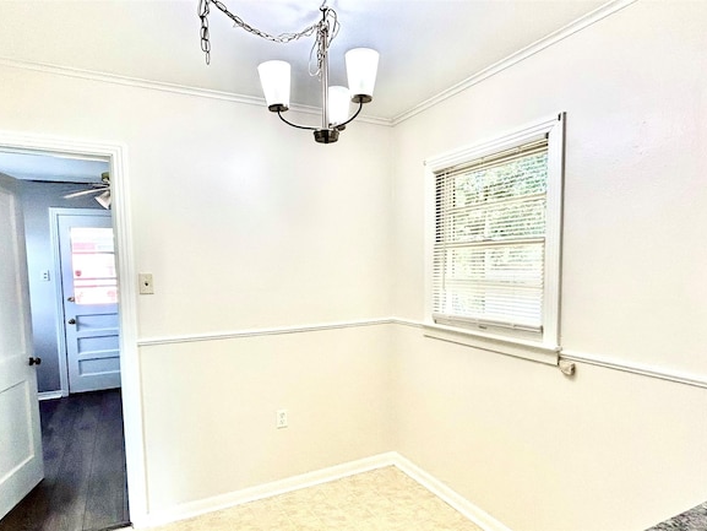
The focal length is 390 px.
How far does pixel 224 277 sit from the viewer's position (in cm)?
235

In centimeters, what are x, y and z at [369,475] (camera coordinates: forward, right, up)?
(274, 11, -146)

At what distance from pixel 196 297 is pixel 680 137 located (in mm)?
2327

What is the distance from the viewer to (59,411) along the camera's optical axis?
3972 millimetres

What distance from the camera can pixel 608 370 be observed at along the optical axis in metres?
1.63

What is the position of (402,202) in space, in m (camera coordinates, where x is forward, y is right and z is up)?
(2.79, 0.34, 0.44)

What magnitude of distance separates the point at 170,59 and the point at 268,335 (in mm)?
1612

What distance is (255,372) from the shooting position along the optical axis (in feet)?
8.01

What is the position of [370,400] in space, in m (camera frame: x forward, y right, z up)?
(2.84, 0.12, -0.98)

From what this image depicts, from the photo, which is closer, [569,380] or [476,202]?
[569,380]

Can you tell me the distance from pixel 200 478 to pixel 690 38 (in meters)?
3.05

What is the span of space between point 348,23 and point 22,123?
166 centimetres

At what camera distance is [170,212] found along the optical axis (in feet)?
7.20

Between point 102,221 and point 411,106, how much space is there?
3986 mm

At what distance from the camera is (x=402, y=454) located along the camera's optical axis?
284 cm

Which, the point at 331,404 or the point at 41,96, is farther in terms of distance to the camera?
the point at 331,404

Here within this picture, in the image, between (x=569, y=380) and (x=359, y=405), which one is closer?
(x=569, y=380)

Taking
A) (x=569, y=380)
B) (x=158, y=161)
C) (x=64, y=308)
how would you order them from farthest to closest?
(x=64, y=308) → (x=158, y=161) → (x=569, y=380)

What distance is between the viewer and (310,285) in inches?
103

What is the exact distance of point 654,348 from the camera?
1.49 m

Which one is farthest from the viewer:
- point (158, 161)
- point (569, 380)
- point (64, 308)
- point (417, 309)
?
point (64, 308)

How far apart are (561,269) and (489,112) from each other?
0.92 metres

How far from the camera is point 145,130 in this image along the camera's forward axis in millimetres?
2127
